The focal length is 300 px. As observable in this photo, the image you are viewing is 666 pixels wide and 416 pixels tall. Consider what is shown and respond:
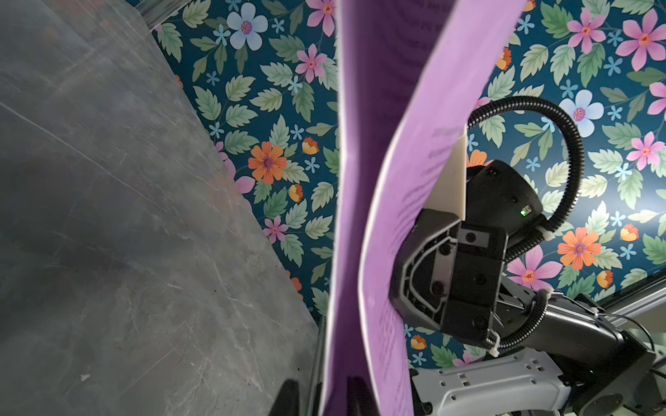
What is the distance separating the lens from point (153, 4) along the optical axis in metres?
0.603

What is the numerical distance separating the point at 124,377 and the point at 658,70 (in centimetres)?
96.5

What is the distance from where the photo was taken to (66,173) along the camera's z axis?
26.2 centimetres

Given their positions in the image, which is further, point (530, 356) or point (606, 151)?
point (606, 151)

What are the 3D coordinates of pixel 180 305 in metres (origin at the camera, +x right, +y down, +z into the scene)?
(-0.160, 0.096, 0.312)

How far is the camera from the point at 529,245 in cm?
26.1

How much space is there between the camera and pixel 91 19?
422mm

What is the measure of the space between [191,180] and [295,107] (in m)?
0.288

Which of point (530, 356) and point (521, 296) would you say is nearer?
point (521, 296)

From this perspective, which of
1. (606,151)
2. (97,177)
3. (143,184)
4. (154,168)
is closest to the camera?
(97,177)

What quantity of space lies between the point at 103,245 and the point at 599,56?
2.855 ft

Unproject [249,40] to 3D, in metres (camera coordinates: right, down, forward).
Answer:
(-0.175, -0.326, 0.642)

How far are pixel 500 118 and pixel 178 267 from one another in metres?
0.655

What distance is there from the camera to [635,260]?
677mm

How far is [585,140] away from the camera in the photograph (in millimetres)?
644

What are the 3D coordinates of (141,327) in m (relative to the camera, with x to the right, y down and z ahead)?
(-0.165, 0.097, 0.255)

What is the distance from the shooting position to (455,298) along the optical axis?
0.607 feet

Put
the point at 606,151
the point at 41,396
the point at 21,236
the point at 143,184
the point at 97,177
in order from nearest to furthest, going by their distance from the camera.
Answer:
the point at 41,396
the point at 21,236
the point at 97,177
the point at 143,184
the point at 606,151

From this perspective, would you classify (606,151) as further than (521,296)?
Yes

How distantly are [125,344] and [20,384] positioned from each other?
2.83 inches

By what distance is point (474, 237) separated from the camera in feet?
0.621

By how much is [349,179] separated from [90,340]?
0.247 m

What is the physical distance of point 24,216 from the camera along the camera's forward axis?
8.31 inches
